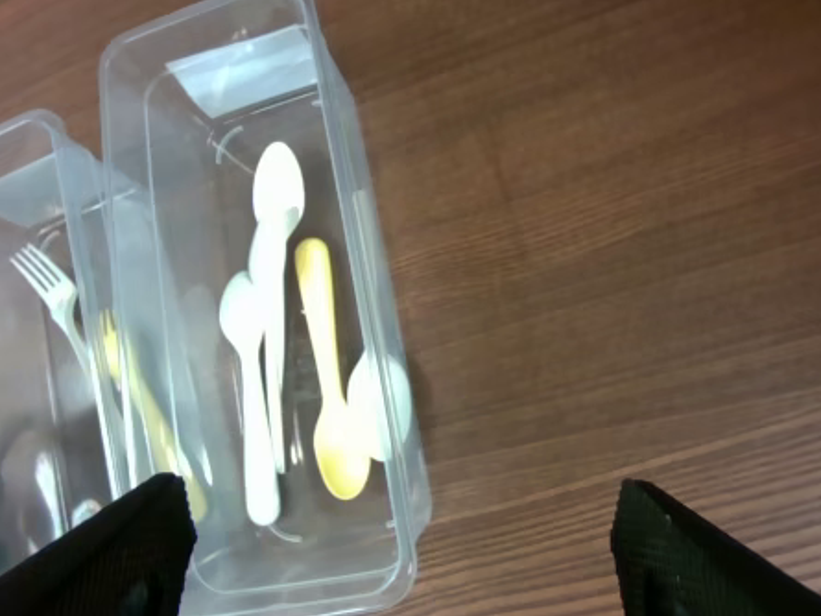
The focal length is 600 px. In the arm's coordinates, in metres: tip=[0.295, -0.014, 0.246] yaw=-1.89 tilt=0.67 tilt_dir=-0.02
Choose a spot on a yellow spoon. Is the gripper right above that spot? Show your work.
Yellow spoon: pixel (342, 460)
Spot straight below the gripper: (501, 437)
Gap right in the picture ≈ -0.091 m
Gap up in the picture ≈ -0.014 m
Picture right, in the arm's axes = (cos(yaw), sin(yaw)) = (cos(-1.89), sin(-1.89)) = (-0.314, -0.949)
Picture up, in the arm's axes = (-sin(yaw), cos(yaw)) = (0.949, -0.314)
Move = gap right × picture right + gap up × picture up = -0.091 × (-0.314, -0.949) + (-0.014) × (0.949, -0.314) = (0.015, 0.091) m
New position = tip + move = (0.295, -0.014) + (0.015, 0.091) = (0.310, 0.077) m
Distance to move = √(0.015² + 0.091²) = 0.092 m
Lined up (within 0.02 m)? 0.092 ≥ 0.02, so no
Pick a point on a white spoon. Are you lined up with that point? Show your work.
White spoon: pixel (240, 314)
Spot straight below the gripper: (501, 437)
Gap right in the picture ≈ -0.166 m
Gap up in the picture ≈ 0.074 m
Picture right, in the arm's axes = (cos(yaw), sin(yaw)) = (cos(-1.89), sin(-1.89)) = (-0.314, -0.949)
Picture up, in the arm's axes = (-sin(yaw), cos(yaw)) = (0.949, -0.314)
Move = gap right × picture right + gap up × picture up = -0.166 × (-0.314, -0.949) + 0.074 × (0.949, -0.314) = (0.122, 0.134) m
New position = tip + move = (0.295, -0.014) + (0.122, 0.134) = (0.417, 0.120) m
Distance to move = √(0.122² + 0.134²) = 0.181 m
Lined up (within 0.02 m)? 0.181 ≥ 0.02, so no
